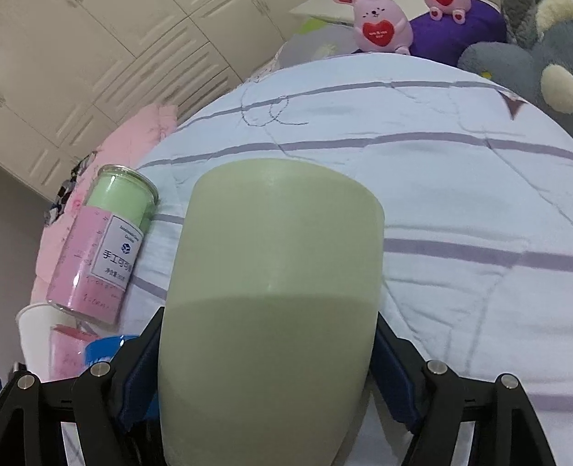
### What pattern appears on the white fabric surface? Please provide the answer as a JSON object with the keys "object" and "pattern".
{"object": "white fabric", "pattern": "stripes"}

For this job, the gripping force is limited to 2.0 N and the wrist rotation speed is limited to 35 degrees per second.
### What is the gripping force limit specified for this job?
The gripping force limit is 2.0 N.

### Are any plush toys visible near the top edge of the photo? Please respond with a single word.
Yes

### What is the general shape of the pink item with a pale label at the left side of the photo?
The pink item is roughly cylindrical.

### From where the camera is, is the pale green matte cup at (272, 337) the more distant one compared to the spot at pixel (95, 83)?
No

